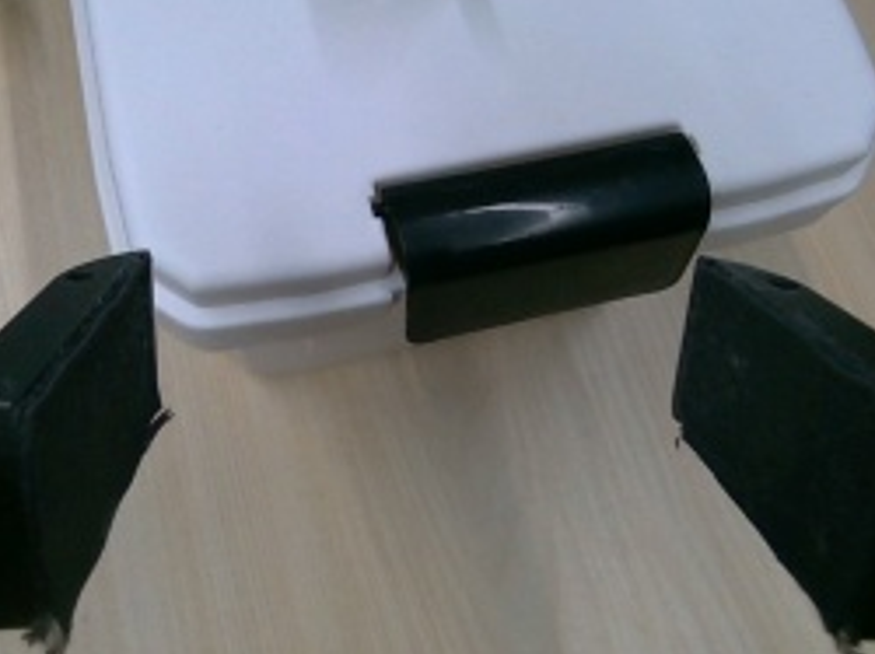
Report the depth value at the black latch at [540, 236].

15.4 cm

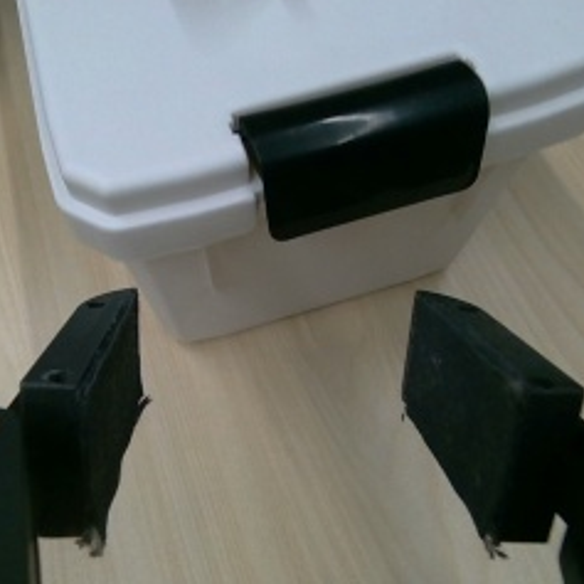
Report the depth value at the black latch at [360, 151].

14.5 cm

